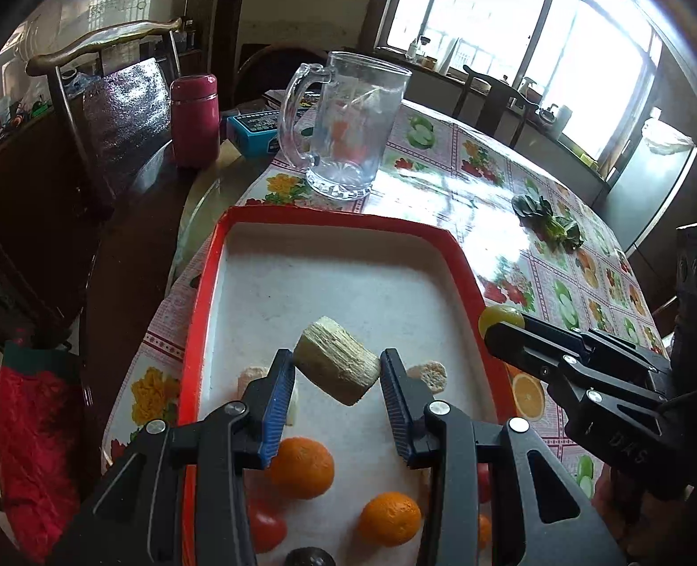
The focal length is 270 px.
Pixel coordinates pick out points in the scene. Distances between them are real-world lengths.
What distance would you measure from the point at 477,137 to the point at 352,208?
35.0 centimetres

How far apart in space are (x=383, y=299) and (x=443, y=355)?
6.6 cm

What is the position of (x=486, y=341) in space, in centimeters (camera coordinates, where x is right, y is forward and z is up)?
(7.2, 12.7, -3.0)

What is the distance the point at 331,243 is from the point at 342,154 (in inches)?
3.84

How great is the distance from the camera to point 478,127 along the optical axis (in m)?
1.19

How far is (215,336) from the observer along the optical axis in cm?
16.4

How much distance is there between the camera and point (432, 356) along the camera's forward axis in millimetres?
195

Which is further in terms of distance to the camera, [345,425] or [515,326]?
[345,425]

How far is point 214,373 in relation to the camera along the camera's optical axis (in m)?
0.15

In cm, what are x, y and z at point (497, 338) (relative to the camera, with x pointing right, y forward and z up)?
(7.6, 12.2, -2.8)

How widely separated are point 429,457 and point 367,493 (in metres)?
0.10

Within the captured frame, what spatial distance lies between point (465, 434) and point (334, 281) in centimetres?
16.3

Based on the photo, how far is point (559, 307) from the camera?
28.0 centimetres

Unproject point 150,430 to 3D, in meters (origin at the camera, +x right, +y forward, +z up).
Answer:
(-0.060, 0.058, -0.045)

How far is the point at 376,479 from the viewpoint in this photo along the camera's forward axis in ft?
0.44

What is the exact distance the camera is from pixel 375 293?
0.22 metres

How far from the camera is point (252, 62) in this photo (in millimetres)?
1207

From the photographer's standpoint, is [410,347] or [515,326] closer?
[515,326]

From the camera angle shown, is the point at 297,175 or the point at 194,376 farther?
the point at 297,175

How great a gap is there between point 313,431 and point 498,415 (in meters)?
0.13

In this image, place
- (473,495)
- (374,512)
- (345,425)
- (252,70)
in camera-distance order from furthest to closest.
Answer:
1. (252,70)
2. (345,425)
3. (374,512)
4. (473,495)

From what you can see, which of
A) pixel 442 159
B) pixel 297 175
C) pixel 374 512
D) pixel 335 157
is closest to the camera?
pixel 374 512

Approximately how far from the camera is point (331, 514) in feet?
0.38
